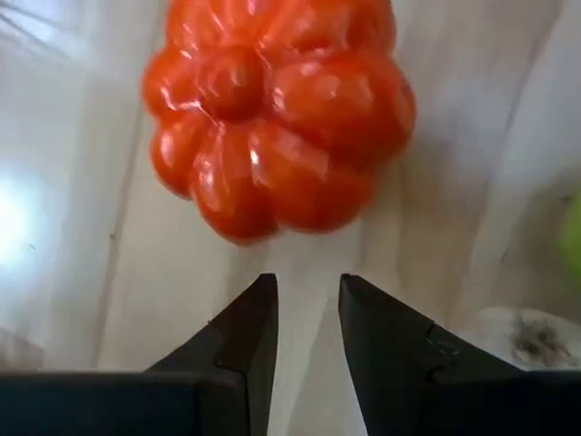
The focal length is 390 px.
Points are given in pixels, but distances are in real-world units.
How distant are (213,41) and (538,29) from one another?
10.2cm

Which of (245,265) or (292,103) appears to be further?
(245,265)

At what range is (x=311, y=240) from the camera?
5.99 inches

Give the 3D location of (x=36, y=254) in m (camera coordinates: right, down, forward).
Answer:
(-0.127, 0.019, 0.190)

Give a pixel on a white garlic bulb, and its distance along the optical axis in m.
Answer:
[538, 339], 0.106 m

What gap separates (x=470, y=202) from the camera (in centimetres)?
13.6

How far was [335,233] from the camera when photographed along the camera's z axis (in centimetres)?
14.9

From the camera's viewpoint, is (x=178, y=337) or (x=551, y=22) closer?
(x=551, y=22)

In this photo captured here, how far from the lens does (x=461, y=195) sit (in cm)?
13.7

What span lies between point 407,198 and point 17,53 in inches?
7.46

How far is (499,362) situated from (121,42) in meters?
0.177

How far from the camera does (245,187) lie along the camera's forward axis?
9.4 centimetres

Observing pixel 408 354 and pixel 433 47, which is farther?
pixel 433 47

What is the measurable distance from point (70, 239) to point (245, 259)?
90mm

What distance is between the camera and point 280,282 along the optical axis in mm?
157

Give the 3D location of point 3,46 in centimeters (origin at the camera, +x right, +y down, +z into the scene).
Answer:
(-13.9, -8.3, 18.2)

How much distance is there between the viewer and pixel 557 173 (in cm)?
12.8

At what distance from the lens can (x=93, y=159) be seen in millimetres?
175
